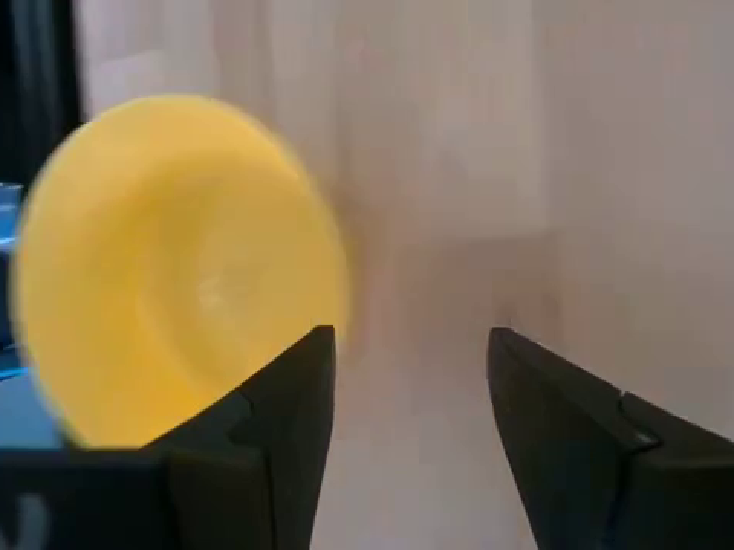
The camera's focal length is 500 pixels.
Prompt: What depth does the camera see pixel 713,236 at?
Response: 0.132 metres

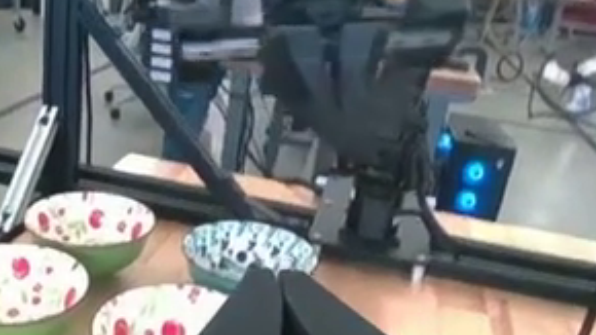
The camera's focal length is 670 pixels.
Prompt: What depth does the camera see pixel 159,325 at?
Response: 0.508 metres

